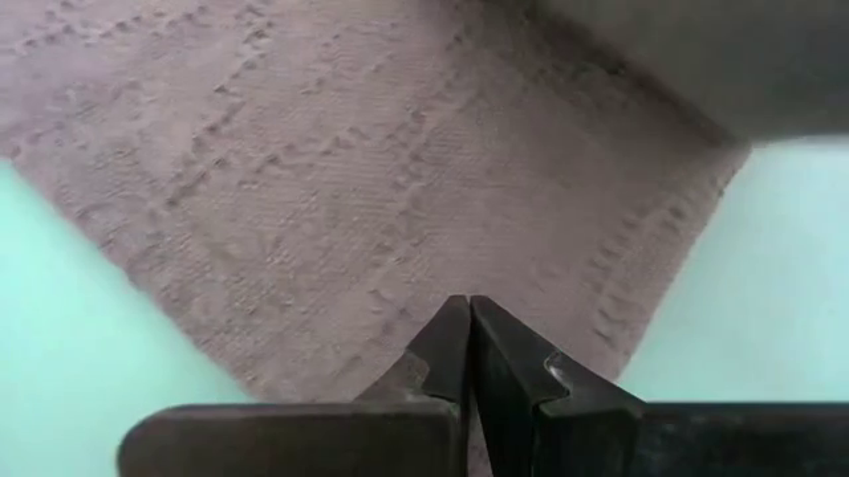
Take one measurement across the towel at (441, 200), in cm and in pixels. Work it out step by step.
Actual span ≈ 21.3 cm
Edge pixels: (51, 200), (719, 200)
Span in the image = 719 - 51 = 668 px
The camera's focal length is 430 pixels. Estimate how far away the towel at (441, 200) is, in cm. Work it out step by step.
Depth = focal length · actual span / span in the image = 430 · 21.3 / 668 = 13.7 cm
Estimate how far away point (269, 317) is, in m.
0.120
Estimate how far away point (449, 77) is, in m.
0.150
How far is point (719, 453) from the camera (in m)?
0.036
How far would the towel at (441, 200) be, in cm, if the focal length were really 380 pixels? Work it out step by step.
Depth = focal length · actual span / span in the image = 380 · 21.3 / 668 = 12.1 cm
